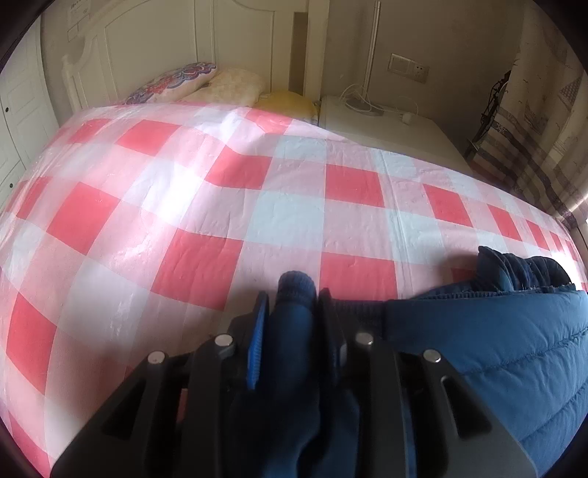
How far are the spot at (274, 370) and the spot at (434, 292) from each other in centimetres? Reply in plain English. Best guess: 12.7cm.
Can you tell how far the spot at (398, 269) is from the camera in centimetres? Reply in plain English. 15.7cm.
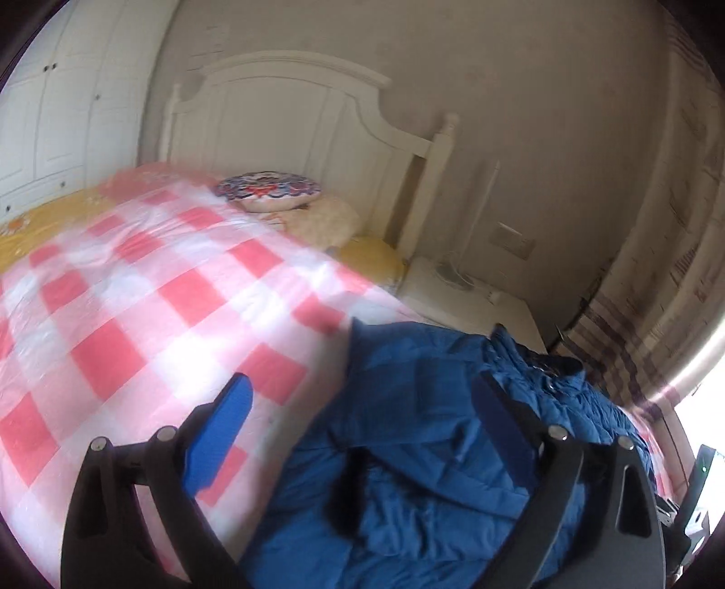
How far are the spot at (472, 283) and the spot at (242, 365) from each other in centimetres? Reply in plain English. Best guess: 91.0cm.
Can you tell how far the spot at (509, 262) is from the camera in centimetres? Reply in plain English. 98.0cm.
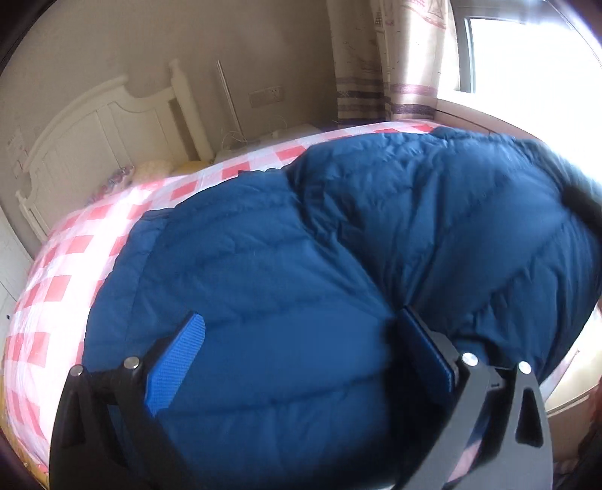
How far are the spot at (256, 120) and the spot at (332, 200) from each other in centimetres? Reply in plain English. Best guess: 108.6cm.
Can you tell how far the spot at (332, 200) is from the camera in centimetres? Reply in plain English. 17.8cm.
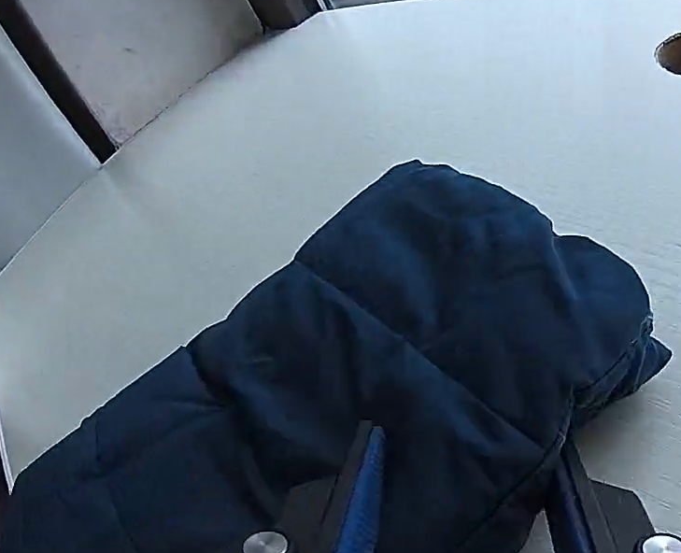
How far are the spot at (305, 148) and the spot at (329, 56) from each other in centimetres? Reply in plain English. Best guess: 14.6cm.
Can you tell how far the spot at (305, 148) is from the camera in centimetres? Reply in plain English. 32.9cm.
